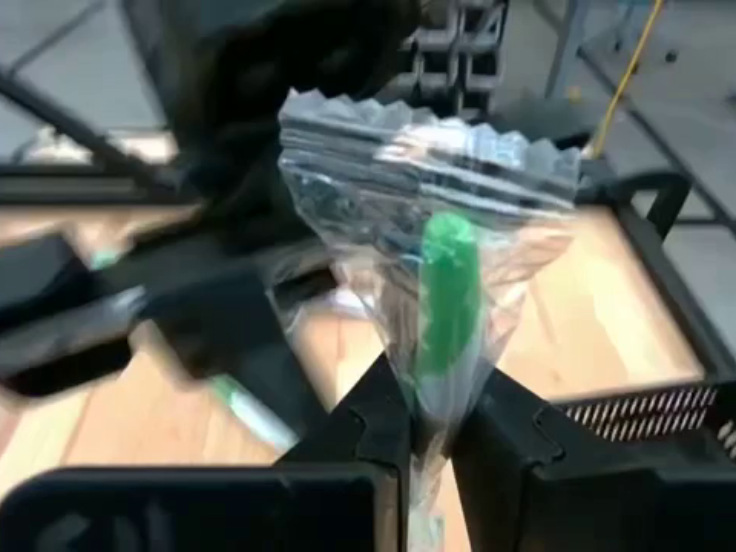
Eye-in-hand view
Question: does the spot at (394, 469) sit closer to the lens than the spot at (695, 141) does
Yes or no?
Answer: yes

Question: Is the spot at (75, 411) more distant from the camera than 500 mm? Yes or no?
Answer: no

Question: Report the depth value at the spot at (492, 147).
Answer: 81 mm

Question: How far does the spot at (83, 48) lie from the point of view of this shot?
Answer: 3091 mm

